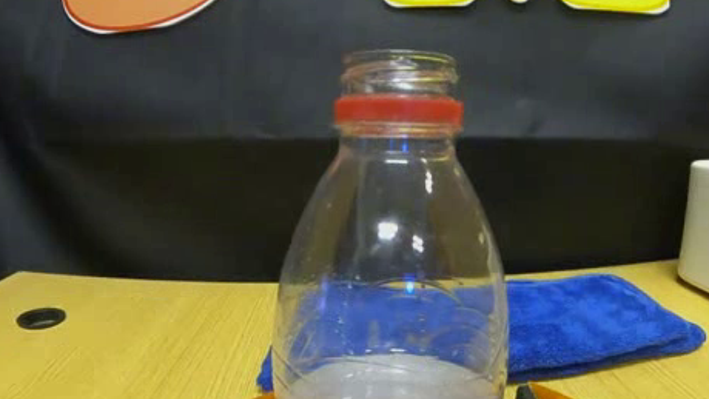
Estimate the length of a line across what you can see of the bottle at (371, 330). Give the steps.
Actual size ≈ 5.4 cm
Edges: (276, 321), (506, 344)
Size in pixels = √((506 - 276)² + (344 - 321)²) = 231 px
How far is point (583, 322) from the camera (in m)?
0.346
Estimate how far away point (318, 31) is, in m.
0.487
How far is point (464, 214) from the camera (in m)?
0.110
